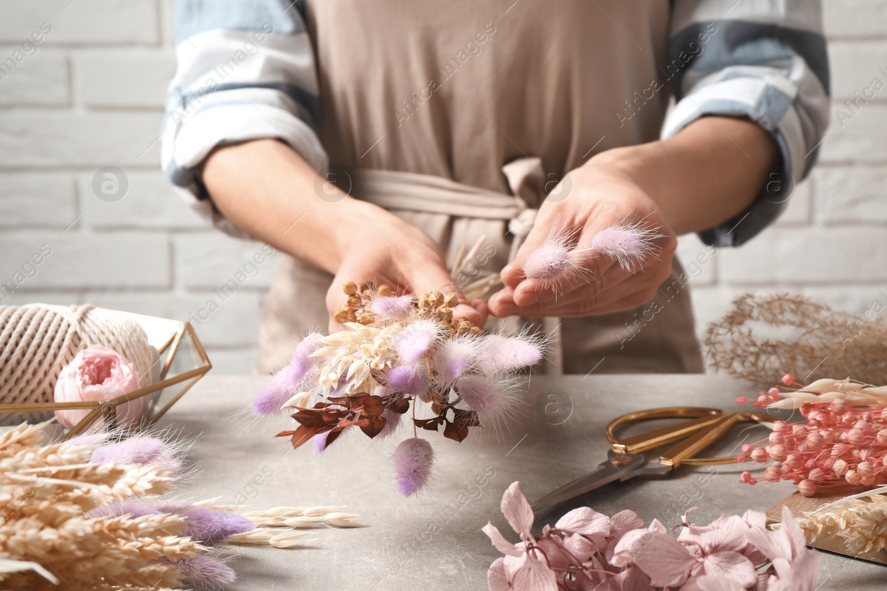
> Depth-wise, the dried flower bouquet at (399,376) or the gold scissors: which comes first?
The dried flower bouquet
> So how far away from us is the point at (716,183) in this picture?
37.5 inches
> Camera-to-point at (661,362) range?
40.8 inches
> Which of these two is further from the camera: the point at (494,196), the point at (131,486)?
The point at (494,196)
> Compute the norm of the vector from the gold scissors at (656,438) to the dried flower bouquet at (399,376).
9.0 inches
